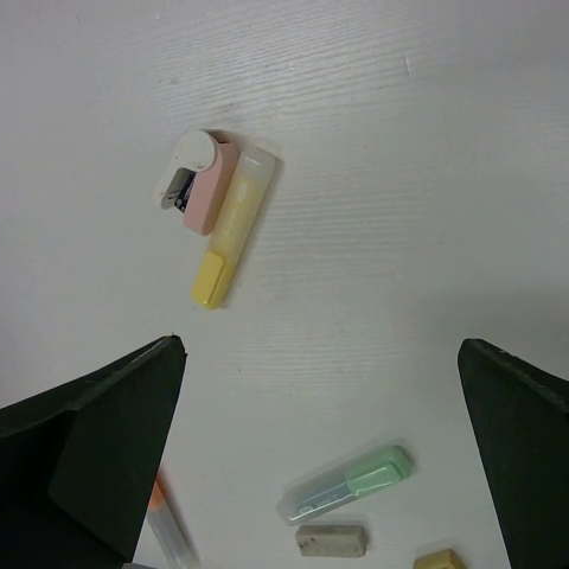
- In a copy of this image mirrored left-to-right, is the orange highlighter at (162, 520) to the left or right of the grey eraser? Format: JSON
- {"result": "right"}
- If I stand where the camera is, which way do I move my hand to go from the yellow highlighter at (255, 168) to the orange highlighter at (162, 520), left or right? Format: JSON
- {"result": "left"}
